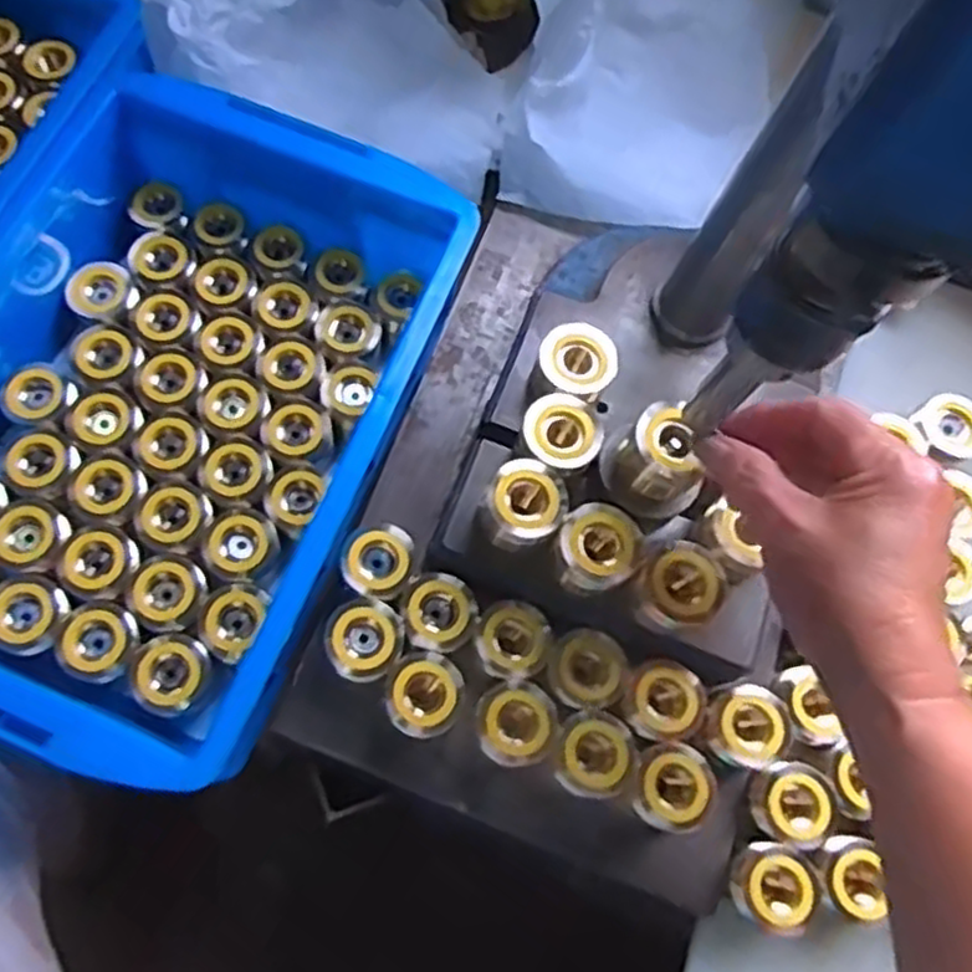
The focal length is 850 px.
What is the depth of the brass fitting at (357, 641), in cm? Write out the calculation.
Opposite edges: (362, 598), (362, 683)
True size ~ 4.5 cm
Apparent size = 683 - 598 = 85 px
Depth = focal length * true size / apparent size = 850 * 4.5 / 85 = 45.0 cm
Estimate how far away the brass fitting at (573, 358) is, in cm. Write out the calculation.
Opposite edges: (531, 371), (618, 370)
True size ~ 4.7 cm
Apparent size = sqrt((618 - 531)**2 + (371 - 370)**2) = 87 px
Depth = focal length * true size / apparent size = 850 * 4.7 / 87 = 45.9 cm
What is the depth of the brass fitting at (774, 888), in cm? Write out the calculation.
Opposite edges: (773, 842), (773, 933)
True size ~ 4.6 cm
Apparent size = 933 - 842 = 91 px
Depth = focal length * true size / apparent size = 850 * 4.6 / 91 = 43.0 cm
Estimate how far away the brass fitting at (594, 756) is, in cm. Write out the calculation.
Opposite edges: (595, 714), (596, 799)
True size ~ 4.4 cm
Apparent size = sqrt((596 - 595)**2 + (799 - 714)**2) = 85 px
Depth = focal length * true size / apparent size = 850 * 4.4 / 85 = 44.0 cm
